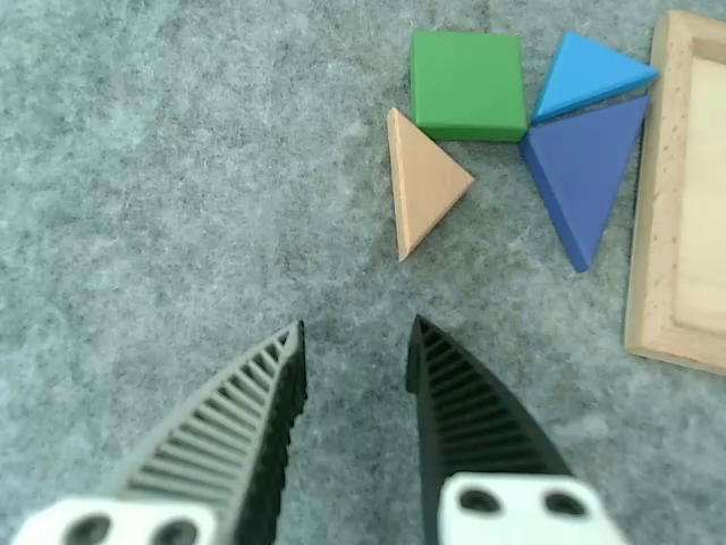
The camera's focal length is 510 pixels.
**Question:** How far apart, point to point, are the green square seen at (467,91) and the light blue triangle seen at (588,73)?
**Answer:** 42 mm

**Question:** What gripper opening do I need for the green square seen at (467,91)?
**Answer:** 35 mm

